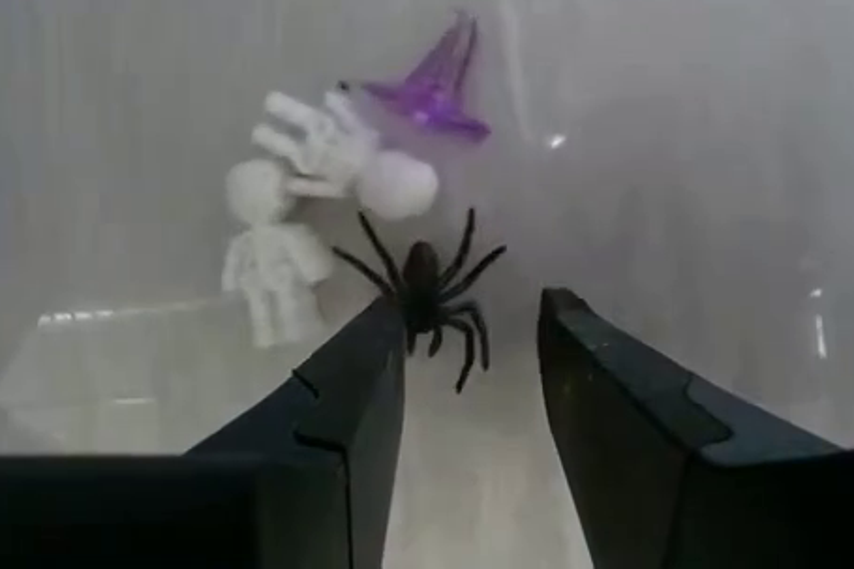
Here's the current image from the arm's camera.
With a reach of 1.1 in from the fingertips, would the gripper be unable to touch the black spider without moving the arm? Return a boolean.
False
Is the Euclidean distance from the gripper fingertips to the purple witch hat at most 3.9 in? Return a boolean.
True
